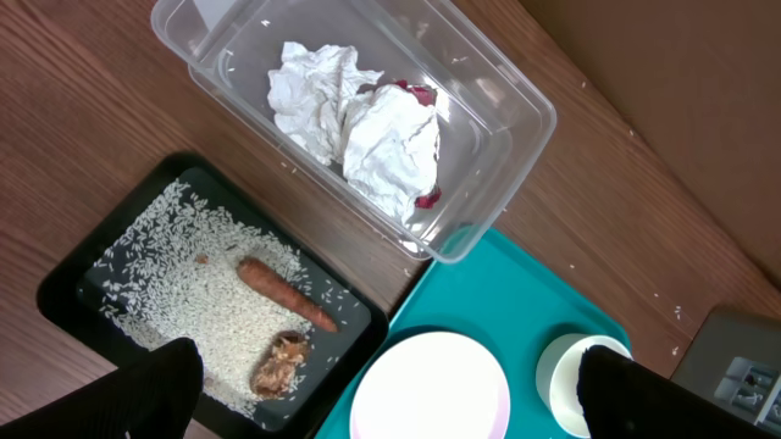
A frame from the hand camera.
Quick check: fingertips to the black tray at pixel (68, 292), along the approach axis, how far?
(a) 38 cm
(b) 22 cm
(b)
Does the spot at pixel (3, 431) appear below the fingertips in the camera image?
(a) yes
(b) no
(a)
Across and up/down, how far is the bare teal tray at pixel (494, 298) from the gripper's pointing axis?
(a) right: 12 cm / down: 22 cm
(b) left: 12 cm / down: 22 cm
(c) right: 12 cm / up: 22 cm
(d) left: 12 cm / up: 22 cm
(a)
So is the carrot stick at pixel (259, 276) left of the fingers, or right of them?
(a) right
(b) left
(b)
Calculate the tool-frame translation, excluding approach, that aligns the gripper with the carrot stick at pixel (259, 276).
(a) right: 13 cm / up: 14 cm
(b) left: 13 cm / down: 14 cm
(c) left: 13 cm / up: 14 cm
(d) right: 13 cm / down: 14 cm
(b)
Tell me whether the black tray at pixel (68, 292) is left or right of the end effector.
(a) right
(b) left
(b)
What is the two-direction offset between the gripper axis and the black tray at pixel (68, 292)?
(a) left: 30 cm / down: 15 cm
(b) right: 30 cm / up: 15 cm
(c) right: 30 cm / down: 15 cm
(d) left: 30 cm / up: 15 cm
(a)
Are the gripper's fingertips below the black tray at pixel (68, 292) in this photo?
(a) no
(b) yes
(b)
